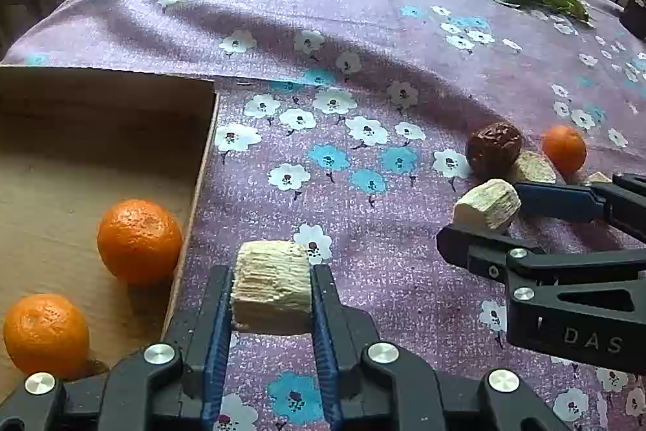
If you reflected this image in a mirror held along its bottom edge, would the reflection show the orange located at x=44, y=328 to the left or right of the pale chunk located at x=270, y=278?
left
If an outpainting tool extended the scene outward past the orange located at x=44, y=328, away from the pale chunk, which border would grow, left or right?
left
